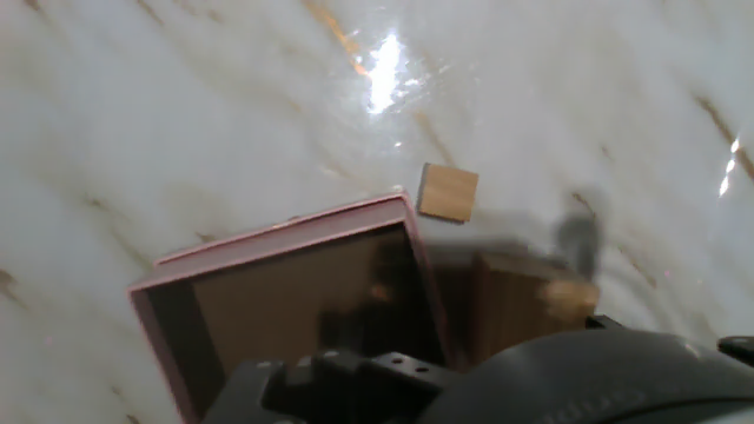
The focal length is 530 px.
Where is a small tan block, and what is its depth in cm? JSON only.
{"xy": [449, 186], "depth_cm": 30.8}
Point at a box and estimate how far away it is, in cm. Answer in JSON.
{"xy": [284, 292], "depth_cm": 33.7}
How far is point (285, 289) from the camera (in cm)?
33.7
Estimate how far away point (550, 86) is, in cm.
33.0
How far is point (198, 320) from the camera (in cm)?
32.9
